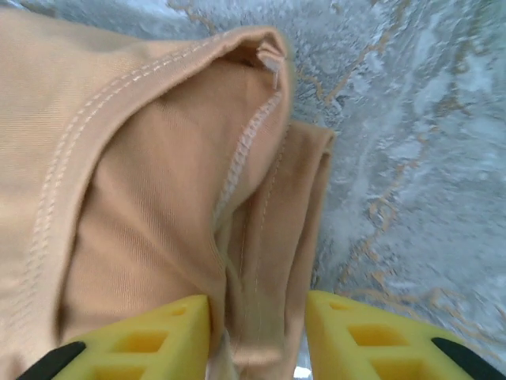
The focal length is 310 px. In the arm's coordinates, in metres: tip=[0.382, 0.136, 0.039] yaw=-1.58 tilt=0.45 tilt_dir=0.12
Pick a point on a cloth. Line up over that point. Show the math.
Cloth: pixel (162, 181)
Spot straight below the gripper: (259, 297)
Offset right in the image ≈ -0.029 m
Offset up in the image ≈ 0.039 m
Image right, in the arm's axes = (cos(yaw), sin(yaw)) = (cos(-1.58), sin(-1.58)) = (-0.009, -1.000)
Image up, in the arm's axes = (-sin(yaw), cos(yaw)) = (1.000, -0.009)
Move = offset right × image right + offset up × image up = -0.029 × (-0.009, -1.000) + 0.039 × (1.000, -0.009) = (0.039, 0.029) m
Goal = tip + move = (0.382, 0.136) + (0.039, 0.029) = (0.421, 0.165) m
Length of the move = √(0.039² + 0.029²) = 0.049 m
Lined up before moving (within 0.02 m)? 0.049 ≥ 0.02, so no
